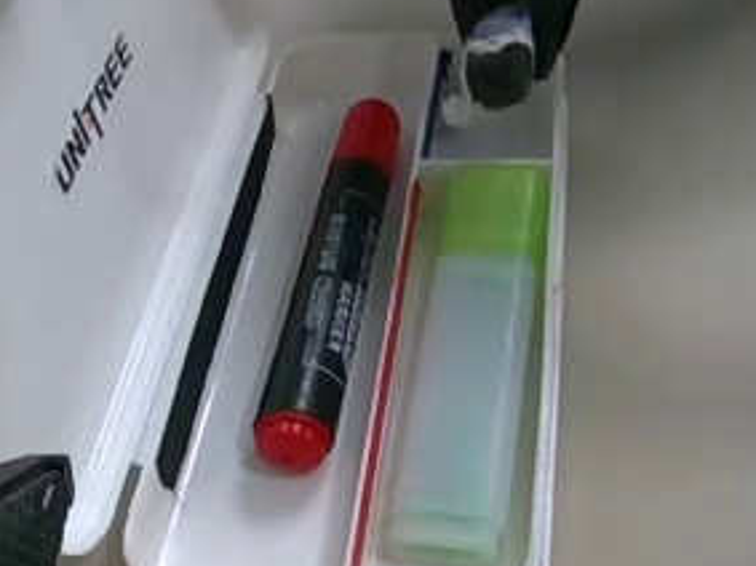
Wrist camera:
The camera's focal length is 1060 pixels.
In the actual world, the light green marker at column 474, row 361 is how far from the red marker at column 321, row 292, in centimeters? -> approximately 4.1 cm
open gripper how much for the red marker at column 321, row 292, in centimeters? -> approximately 1.8 cm
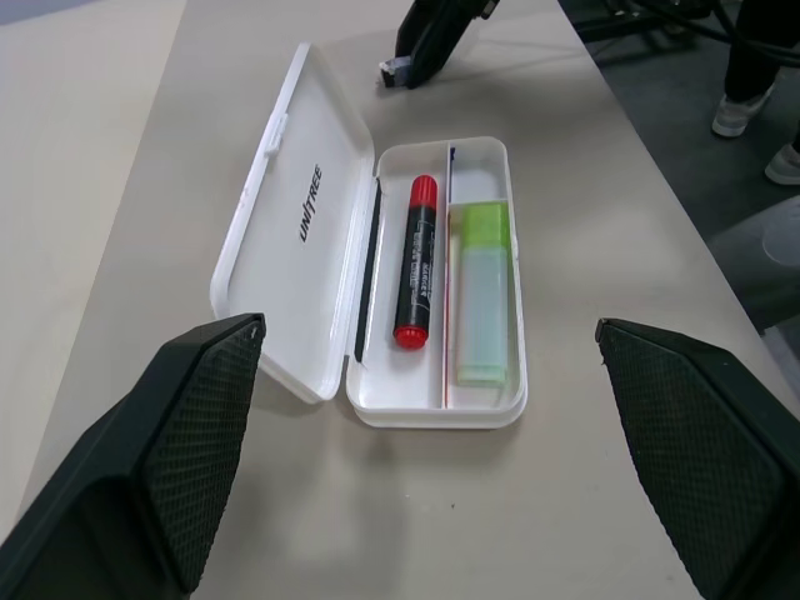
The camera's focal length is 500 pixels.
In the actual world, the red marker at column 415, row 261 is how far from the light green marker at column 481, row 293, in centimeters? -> approximately 4.1 cm
